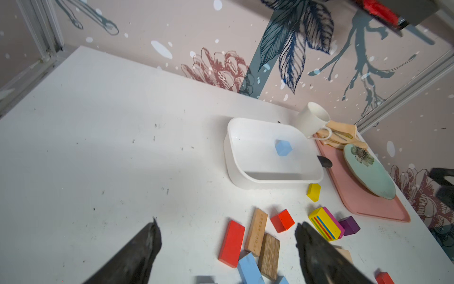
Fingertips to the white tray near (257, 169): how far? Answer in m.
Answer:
Roughly 0.319 metres
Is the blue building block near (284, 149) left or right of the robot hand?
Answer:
Right
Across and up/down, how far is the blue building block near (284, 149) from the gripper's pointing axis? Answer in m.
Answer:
Right by 0.166 metres, then down by 0.141 metres
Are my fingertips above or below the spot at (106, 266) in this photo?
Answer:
Above
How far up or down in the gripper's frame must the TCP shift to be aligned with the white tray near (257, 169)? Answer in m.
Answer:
Down by 0.158 metres
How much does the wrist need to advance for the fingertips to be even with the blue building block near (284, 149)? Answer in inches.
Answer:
Roughly 12.9 inches
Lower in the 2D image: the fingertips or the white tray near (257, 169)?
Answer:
The fingertips
